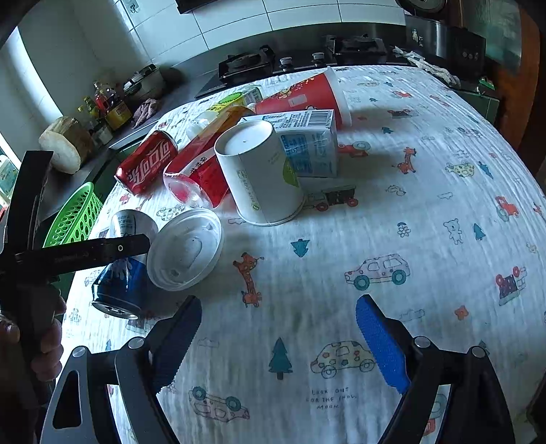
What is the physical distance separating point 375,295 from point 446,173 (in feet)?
0.568

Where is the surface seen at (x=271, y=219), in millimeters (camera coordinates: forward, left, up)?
(213, 1, 2)

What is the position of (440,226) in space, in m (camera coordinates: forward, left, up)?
(0.165, -0.156, -0.001)

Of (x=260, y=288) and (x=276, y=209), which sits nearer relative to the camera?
(x=260, y=288)

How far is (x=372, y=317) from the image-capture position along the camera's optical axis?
89 mm

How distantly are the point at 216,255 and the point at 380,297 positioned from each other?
0.482ft

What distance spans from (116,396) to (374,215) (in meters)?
0.335

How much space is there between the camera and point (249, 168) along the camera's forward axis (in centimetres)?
16.9

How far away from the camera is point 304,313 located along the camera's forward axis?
0.160 m

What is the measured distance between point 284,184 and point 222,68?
2.526 feet

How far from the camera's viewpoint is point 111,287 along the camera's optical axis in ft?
0.521

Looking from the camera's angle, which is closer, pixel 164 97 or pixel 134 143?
pixel 134 143

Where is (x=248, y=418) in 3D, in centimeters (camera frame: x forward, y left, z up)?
(11.8, 2.0, -14.6)

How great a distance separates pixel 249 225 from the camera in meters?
0.226

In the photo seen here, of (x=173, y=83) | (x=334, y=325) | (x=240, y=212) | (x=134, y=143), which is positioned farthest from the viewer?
(x=173, y=83)

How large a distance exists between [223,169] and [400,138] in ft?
0.756

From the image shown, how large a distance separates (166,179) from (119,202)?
21.7 centimetres

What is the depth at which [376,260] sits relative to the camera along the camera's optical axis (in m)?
0.168

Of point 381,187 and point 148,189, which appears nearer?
point 381,187

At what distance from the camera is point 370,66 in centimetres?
44.7

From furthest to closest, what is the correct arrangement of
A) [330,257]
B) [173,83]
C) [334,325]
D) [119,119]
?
1. [173,83]
2. [119,119]
3. [330,257]
4. [334,325]

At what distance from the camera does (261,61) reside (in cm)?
67.1

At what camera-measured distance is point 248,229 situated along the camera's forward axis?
222 millimetres
